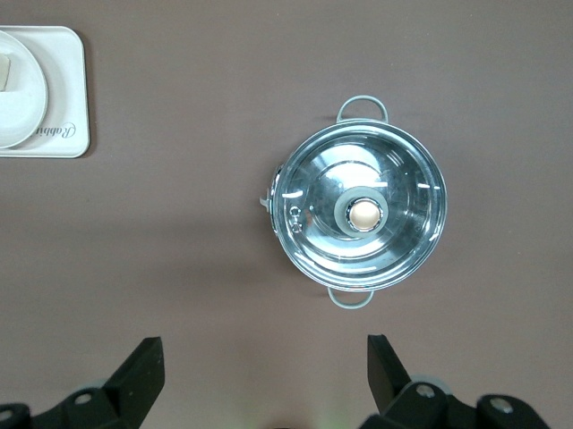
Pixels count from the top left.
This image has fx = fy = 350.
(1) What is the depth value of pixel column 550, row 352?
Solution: Relative to the camera, pixel column 550, row 352 sits at a depth of 639 millimeters.
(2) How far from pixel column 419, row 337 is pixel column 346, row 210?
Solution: Going straight from pixel column 346, row 210 to pixel column 419, row 337 covers 355 millimeters.
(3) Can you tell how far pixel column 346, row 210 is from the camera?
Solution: The range from the camera to pixel column 346, row 210 is 443 millimeters.
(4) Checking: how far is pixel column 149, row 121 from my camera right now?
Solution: Pixel column 149, row 121 appears at a camera distance of 609 millimeters.
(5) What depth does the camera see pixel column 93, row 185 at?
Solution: The camera is separated from pixel column 93, row 185 by 631 millimeters.
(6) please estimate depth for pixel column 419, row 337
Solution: The camera is separated from pixel column 419, row 337 by 646 millimeters.
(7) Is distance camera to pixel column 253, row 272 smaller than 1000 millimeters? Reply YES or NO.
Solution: YES.
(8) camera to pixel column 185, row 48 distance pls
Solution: Along the camera's viewing axis, pixel column 185, row 48 is 588 millimeters out.
